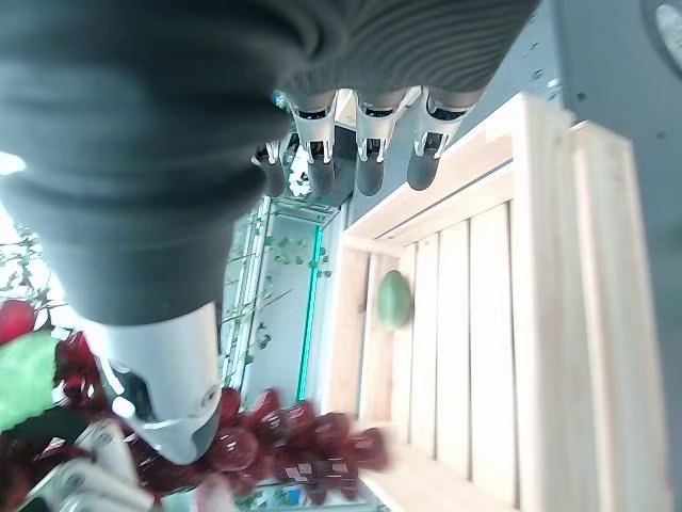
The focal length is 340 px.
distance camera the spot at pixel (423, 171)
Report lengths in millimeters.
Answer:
175 millimeters.
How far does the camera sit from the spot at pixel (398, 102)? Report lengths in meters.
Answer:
0.146 meters.
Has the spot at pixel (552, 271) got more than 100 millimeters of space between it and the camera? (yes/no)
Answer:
Yes.
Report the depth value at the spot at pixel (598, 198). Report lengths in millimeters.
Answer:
276 millimeters.
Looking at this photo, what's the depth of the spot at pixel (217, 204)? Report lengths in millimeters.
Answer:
63 millimeters.
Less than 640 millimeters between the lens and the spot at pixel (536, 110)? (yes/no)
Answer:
Yes.
